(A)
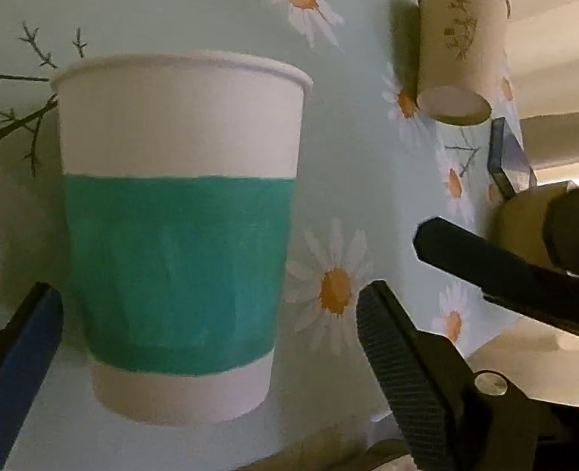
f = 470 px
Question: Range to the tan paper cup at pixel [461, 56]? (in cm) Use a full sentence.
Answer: The camera sees the tan paper cup at pixel [461, 56] at a depth of 25.6 centimeters.

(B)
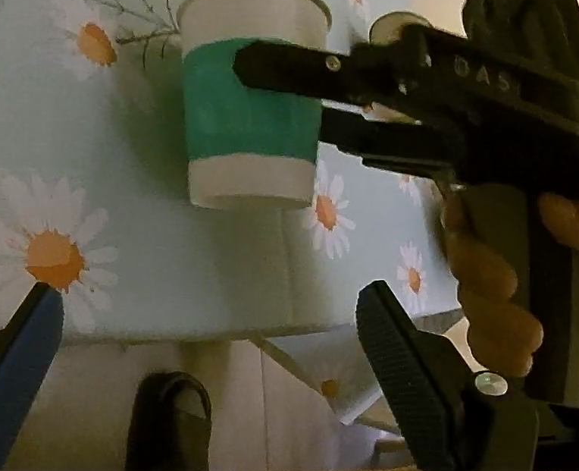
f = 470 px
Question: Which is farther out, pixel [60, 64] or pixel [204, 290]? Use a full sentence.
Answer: Out of pixel [60, 64] and pixel [204, 290], the one further from the camera is pixel [204, 290].

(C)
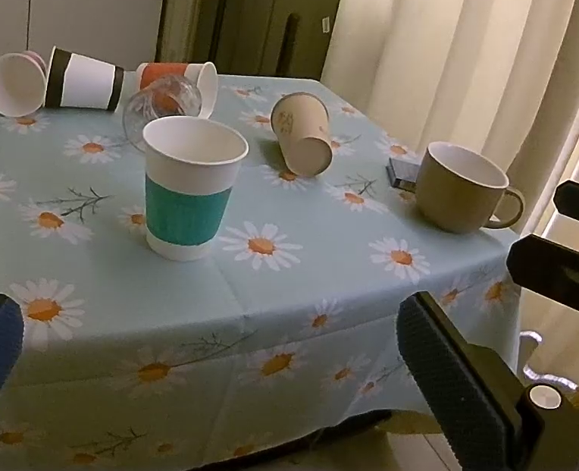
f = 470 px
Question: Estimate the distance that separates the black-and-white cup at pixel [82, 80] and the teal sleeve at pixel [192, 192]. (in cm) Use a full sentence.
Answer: The 3D distance between the black-and-white cup at pixel [82, 80] and the teal sleeve at pixel [192, 192] comes to 28.0 centimeters.

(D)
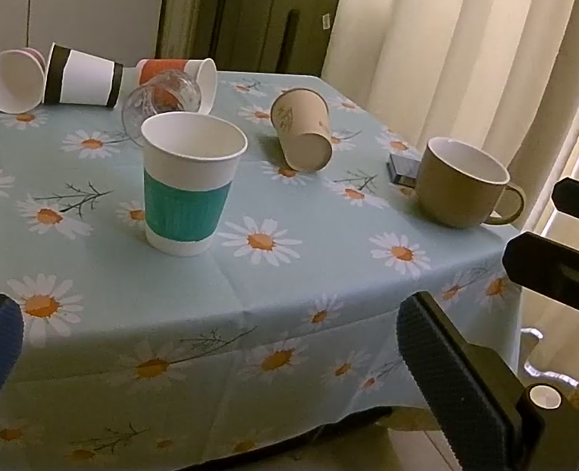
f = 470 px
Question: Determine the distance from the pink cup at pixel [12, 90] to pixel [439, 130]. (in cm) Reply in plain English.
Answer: Straight-line distance, the pink cup at pixel [12, 90] to pixel [439, 130]: 101.0 centimeters.

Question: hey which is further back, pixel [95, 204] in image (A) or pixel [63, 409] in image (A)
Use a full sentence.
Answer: Between pixel [95, 204] in image (A) and pixel [63, 409] in image (A), the more distant from the lens is pixel [63, 409] in image (A).

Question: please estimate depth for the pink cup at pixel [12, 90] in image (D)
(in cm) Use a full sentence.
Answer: The pink cup at pixel [12, 90] in image (D) lies at roughly 44.0 centimeters from the camera.

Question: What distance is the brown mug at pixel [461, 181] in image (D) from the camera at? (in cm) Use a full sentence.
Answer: The estimated depth of the brown mug at pixel [461, 181] in image (D) from the camera is 44.2 centimeters.

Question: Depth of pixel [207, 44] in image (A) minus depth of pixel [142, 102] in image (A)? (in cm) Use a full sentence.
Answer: The distance from the camera to pixel [207, 44] in image (A) minus the distance to pixel [142, 102] in image (A) comes out to 8.7 centimeters.

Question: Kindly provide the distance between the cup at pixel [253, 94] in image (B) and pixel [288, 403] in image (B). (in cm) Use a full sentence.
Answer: A straight line from the cup at pixel [253, 94] in image (B) to pixel [288, 403] in image (B) would be 79.1 centimeters long.

